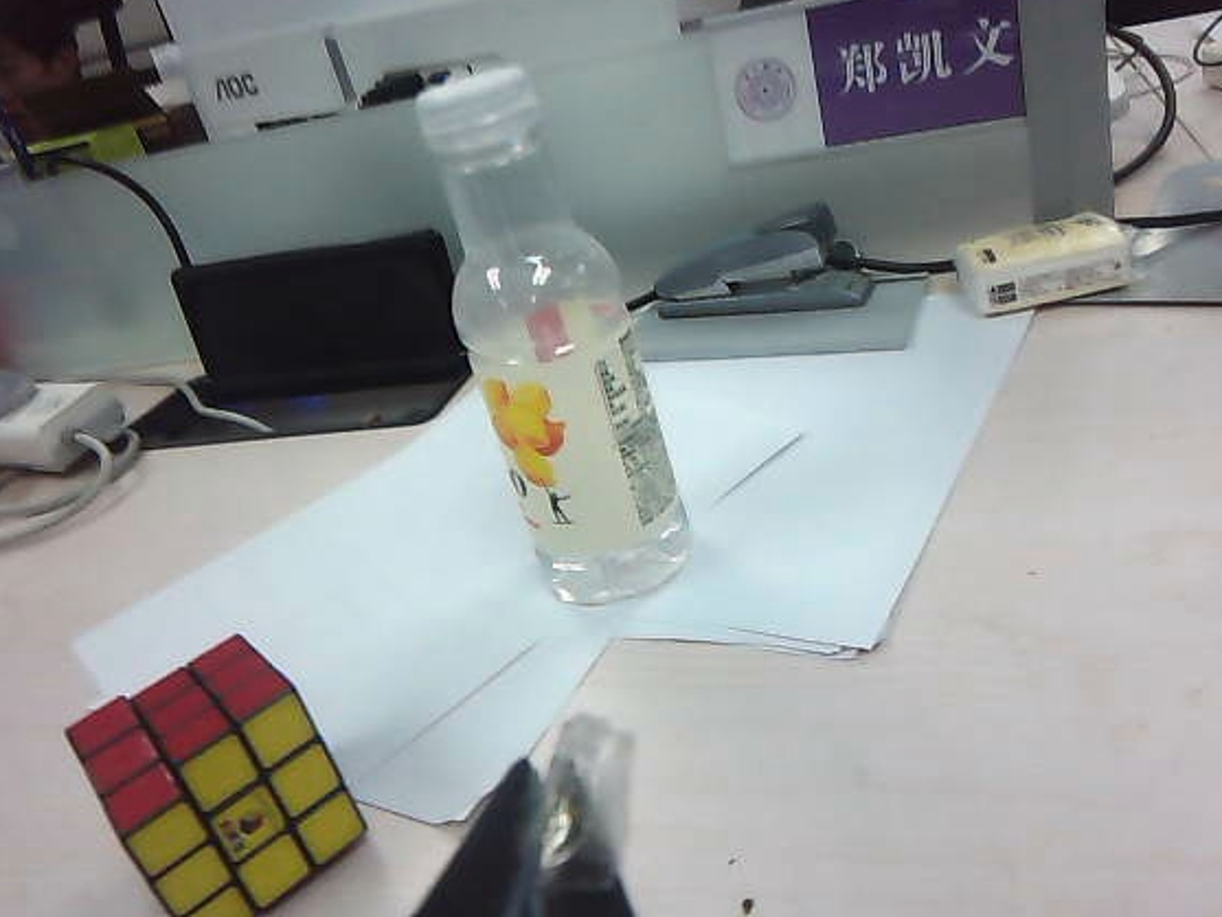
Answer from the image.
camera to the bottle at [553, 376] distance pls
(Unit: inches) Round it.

Around 14 in.

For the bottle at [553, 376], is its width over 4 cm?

yes

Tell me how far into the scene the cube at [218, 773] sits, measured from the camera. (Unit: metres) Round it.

Looks like 0.29 m.

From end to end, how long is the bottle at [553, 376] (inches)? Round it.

around 8 in

